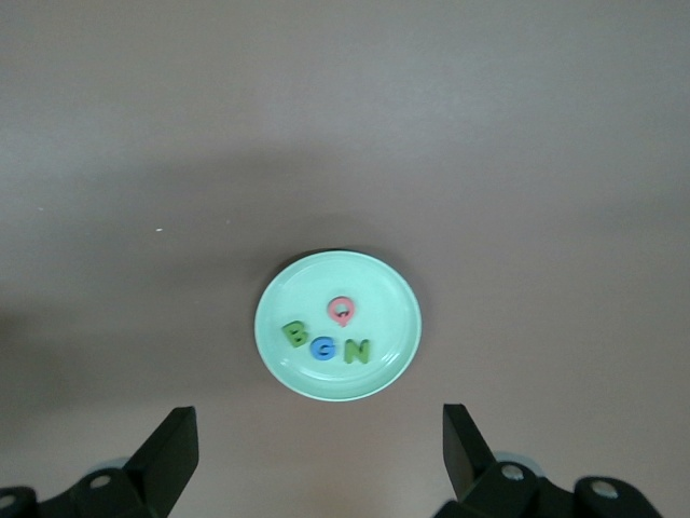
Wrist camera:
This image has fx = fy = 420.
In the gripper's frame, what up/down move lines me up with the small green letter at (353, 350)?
0.096m down
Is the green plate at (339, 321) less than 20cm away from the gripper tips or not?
no
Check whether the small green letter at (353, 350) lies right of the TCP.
yes
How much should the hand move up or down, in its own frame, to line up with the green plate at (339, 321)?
0.056m down
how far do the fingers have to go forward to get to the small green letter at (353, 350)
0.358m
